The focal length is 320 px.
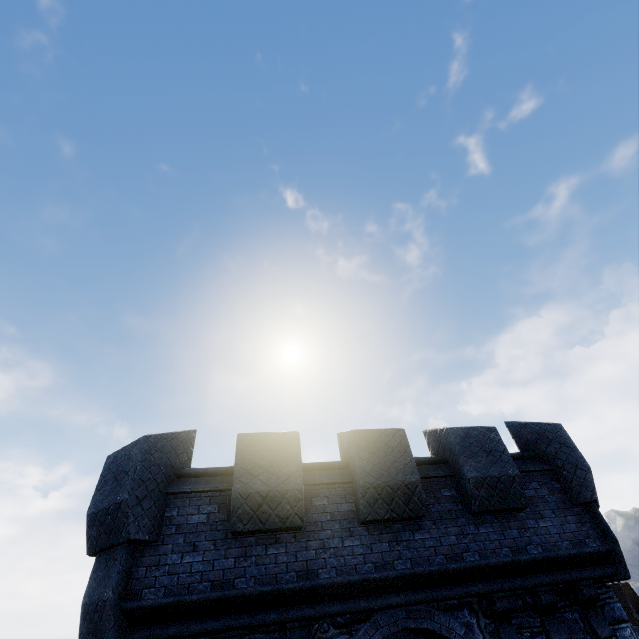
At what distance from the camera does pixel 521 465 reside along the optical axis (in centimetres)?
799

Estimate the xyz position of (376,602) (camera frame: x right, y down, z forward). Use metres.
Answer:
(1.03, 5.10, 5.76)

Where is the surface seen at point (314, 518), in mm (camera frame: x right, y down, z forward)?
(-111, 4040, 6480)

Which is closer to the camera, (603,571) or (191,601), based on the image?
(191,601)

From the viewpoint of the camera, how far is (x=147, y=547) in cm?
574

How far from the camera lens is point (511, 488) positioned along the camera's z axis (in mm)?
7172

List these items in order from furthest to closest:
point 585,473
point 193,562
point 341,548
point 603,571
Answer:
point 585,473, point 603,571, point 341,548, point 193,562

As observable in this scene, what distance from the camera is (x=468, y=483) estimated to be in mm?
7062

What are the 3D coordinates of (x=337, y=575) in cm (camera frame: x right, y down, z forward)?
(34, 472, 589)

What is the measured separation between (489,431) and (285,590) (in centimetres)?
576

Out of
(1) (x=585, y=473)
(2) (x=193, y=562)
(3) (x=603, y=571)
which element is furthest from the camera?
(1) (x=585, y=473)

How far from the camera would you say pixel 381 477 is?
675cm

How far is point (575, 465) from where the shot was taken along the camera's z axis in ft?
25.7

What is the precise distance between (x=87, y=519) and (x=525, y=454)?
10059mm

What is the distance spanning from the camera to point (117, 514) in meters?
5.76

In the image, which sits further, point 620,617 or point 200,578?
point 620,617

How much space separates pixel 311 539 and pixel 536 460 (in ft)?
20.2

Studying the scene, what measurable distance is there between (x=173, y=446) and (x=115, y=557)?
1992 mm

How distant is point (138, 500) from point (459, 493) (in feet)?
22.0

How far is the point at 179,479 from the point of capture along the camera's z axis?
6.65m

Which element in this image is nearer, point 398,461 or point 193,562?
point 193,562

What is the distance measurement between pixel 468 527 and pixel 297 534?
3.68 meters

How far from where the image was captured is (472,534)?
22.1ft
